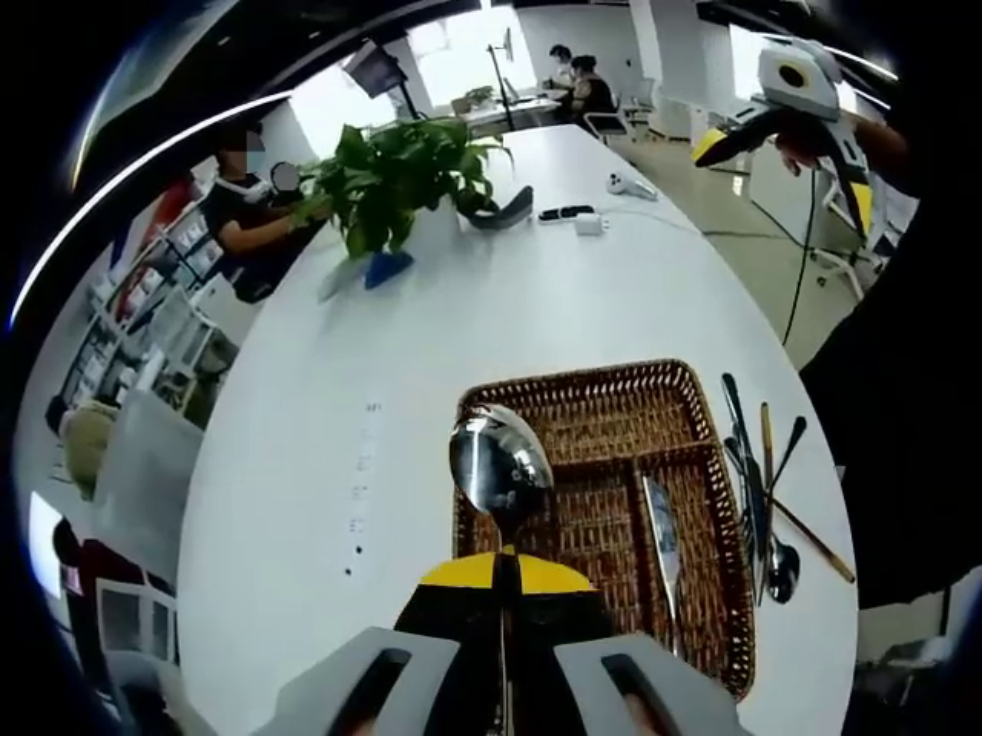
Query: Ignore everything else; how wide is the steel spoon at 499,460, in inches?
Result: 2.1 in
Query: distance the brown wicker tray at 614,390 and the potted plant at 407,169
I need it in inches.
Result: 17.7 in
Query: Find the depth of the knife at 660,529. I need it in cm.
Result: 26.6 cm
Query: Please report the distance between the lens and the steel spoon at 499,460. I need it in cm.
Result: 13.6 cm
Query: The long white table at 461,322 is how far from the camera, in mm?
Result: 489 mm
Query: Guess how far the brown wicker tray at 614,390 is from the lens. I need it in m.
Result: 0.352 m
